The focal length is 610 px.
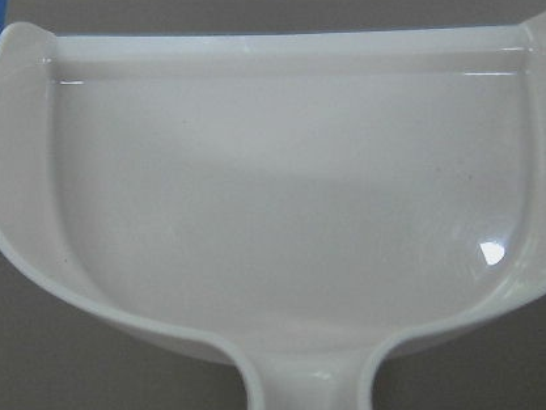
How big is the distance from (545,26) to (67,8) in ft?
0.92

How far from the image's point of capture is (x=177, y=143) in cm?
25.2

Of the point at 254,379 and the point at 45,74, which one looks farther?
the point at 45,74

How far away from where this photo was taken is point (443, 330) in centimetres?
15.3

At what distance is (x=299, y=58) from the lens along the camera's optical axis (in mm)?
262

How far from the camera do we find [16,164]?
215 millimetres

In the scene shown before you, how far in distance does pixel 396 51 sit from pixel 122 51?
115 millimetres

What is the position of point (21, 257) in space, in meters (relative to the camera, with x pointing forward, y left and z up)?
(0.177, 0.074, -0.015)

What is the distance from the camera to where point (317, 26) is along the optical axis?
399 mm

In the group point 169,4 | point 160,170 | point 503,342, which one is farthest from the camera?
point 169,4

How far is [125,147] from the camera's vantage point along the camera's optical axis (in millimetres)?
250

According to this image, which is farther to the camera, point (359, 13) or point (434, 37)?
point (359, 13)

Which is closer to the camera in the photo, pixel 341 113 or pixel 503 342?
pixel 341 113

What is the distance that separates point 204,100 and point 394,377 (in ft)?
0.57

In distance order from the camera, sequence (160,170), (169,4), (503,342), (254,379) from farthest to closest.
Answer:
1. (169,4)
2. (503,342)
3. (160,170)
4. (254,379)

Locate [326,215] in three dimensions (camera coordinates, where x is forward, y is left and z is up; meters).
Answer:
(0.243, -0.021, -0.004)

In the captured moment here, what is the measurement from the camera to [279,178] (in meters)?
0.25

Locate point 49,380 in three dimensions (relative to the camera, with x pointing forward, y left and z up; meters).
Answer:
(0.307, 0.115, -0.090)

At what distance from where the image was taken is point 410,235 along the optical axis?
0.794 ft

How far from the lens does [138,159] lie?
249 millimetres

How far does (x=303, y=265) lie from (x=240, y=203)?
3.5 centimetres

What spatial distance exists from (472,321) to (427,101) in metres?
0.13

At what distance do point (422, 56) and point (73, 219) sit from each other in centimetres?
15.8
